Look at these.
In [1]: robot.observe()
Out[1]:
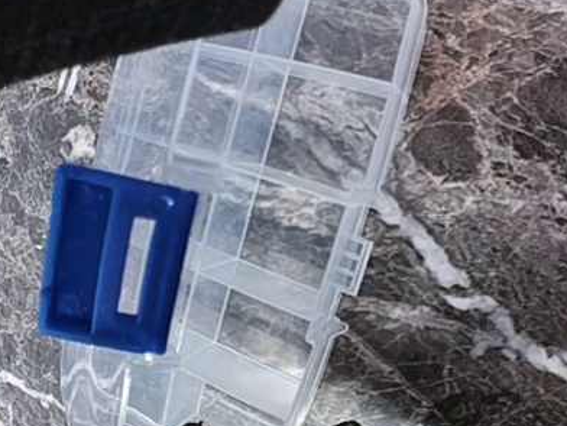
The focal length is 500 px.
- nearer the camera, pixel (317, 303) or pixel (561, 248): pixel (561, 248)
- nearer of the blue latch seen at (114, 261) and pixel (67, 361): the blue latch seen at (114, 261)
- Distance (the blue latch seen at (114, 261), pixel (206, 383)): 6.2 cm
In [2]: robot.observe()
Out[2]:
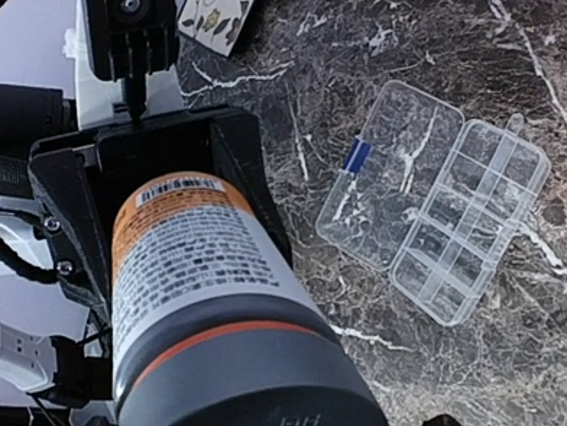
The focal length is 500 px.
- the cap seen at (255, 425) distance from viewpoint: 7.4 cm
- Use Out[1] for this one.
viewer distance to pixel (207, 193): 13.2 cm
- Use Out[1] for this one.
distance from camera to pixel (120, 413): 15.0 cm
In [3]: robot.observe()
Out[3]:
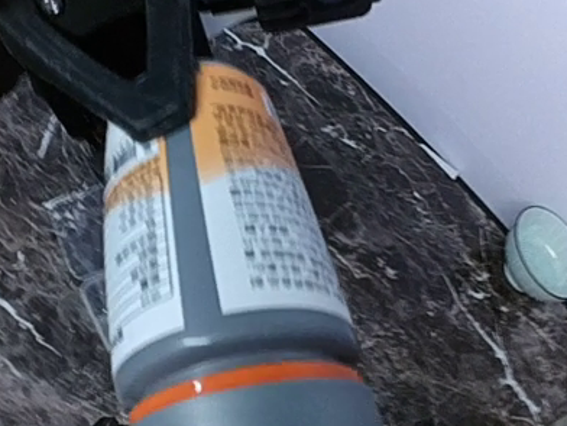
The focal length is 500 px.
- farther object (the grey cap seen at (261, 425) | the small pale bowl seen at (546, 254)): the small pale bowl
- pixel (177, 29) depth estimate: 12.4 cm
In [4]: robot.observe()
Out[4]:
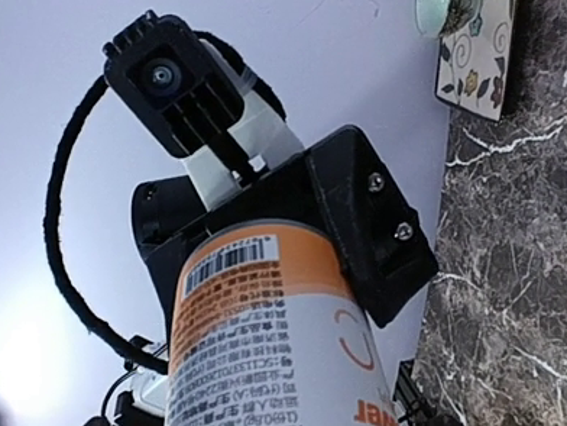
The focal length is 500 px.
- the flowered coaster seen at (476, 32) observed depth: 57.9 cm
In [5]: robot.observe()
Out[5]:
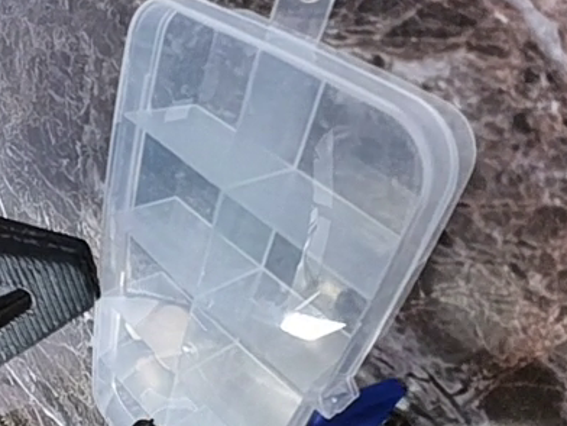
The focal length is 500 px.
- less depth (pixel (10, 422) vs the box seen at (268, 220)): the box seen at (268, 220)
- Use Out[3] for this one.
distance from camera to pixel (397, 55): 58.9 cm
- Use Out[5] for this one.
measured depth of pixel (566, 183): 6.5 cm
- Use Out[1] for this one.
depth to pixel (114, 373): 14.9 cm
